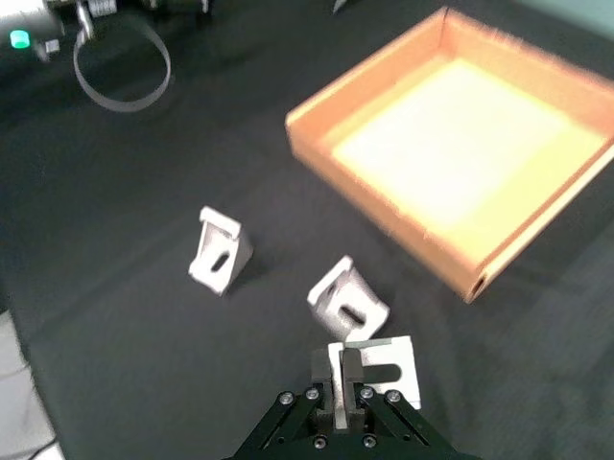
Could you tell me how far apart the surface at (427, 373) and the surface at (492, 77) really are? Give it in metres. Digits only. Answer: 0.291
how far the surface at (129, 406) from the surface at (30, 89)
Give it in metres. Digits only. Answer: 0.399
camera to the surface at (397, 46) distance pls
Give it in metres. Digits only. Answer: 0.349
